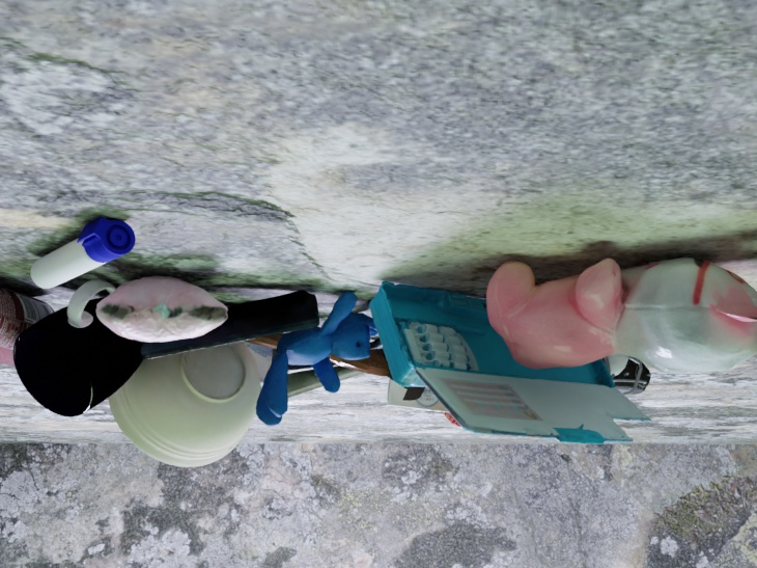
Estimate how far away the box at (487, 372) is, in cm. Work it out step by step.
Edge pixels: (371, 314), (629, 440)
True size across the view ~ 24.1 cm
Apparent size = sqrt((629 - 371)**2 + (440 - 314)**2) = 287 px
Focal length ~ 950 px
Depth = focal length * true size / apparent size = 950 * 24.1 / 287 = 79.8 cm
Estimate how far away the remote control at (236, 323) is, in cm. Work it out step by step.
Edge pixels: (143, 345), (318, 310)
True size across the view ~ 15.2 cm
Apparent size = sqrt((318 - 143)**2 + (345 - 310)**2) = 178 px
Depth = focal length * true size / apparent size = 950 * 15.2 / 178 = 81.1 cm
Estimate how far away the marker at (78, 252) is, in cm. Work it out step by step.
Edge pixels: (30, 276), (130, 226)
True size across the view ~ 7.8 cm
Apparent size = sqrt((130 - 30)**2 + (276 - 226)**2) = 112 px
Depth = focal length * true size / apparent size = 950 * 7.8 / 112 = 66.2 cm
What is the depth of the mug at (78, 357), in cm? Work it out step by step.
Edge pixels: (16, 372), (99, 300)
True size across the view ~ 9.3 cm
Apparent size = sqrt((99 - 16)**2 + (372 - 300)**2) = 110 px
Depth = focal length * true size / apparent size = 950 * 9.3 / 110 = 80.3 cm
